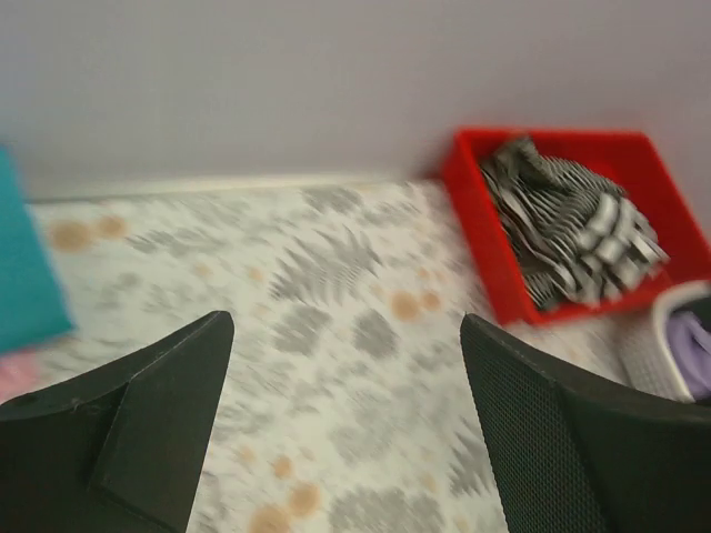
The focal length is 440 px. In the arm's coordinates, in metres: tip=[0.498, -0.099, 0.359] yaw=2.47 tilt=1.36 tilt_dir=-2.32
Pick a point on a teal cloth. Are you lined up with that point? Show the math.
Teal cloth: at (33, 311)
Where the gripper would land if it went straight down: (226, 432)
Error right in the image ~ -0.183 m
Error up in the image ~ 0.087 m
Image right, in the arm's axes = (cos(yaw), sin(yaw)) = (cos(2.47), sin(2.47)) = (-0.783, 0.622)
Image up, in the arm's axes = (-sin(yaw), cos(yaw)) = (-0.622, -0.783)
Move = error right * image right + error up * image up = -0.183 * (-0.783, 0.622) + 0.087 * (-0.622, -0.783) = (0.089, -0.182) m
New position = tip + move = (0.498, -0.099) + (0.089, -0.182) = (0.587, -0.281) m
Distance to move = sqrt(0.089**2 + (-0.182)**2) = 0.203 m
Lined up (within 0.02 m)? 0.203 >= 0.02, so no
